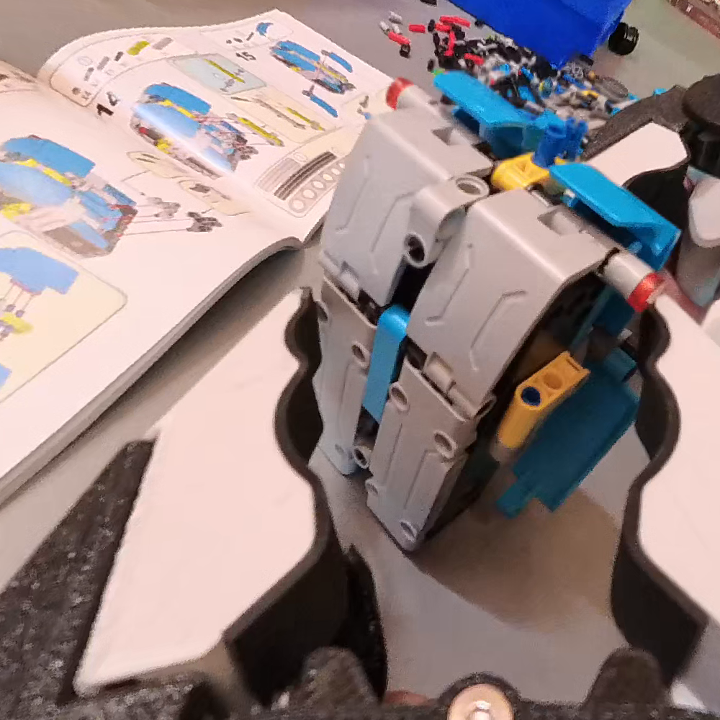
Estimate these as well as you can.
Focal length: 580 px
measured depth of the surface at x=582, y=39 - 0.48 m
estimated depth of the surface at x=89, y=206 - 0.21 m
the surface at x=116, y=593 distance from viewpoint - 0.07 m
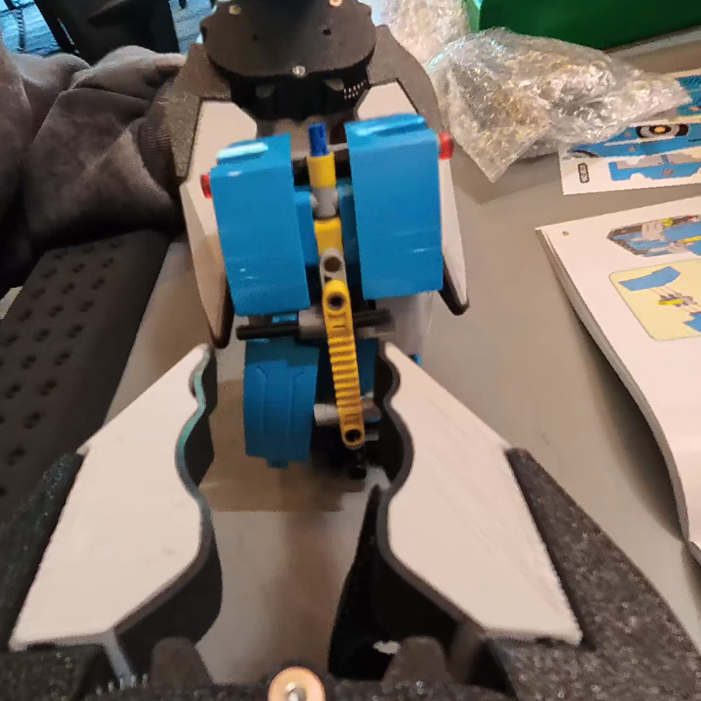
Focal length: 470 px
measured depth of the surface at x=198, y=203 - 0.18 m
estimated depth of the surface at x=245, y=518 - 0.20 m
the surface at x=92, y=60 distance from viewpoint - 0.98 m
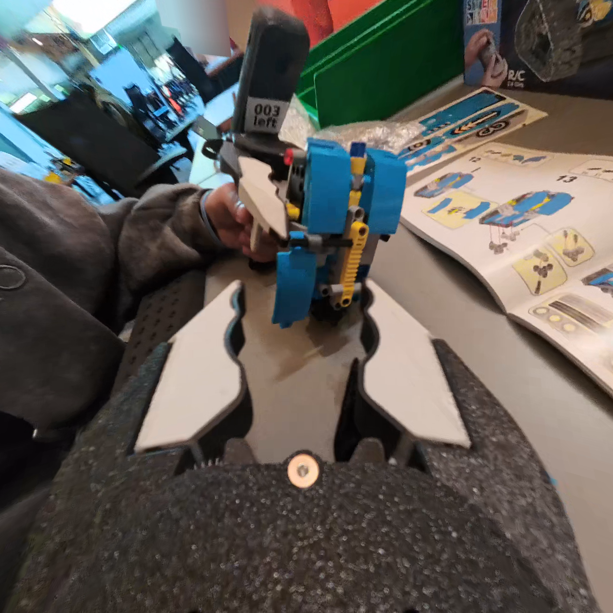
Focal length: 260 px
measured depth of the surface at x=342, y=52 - 0.49 m
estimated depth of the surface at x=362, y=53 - 0.35 m
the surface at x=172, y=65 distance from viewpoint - 4.48 m
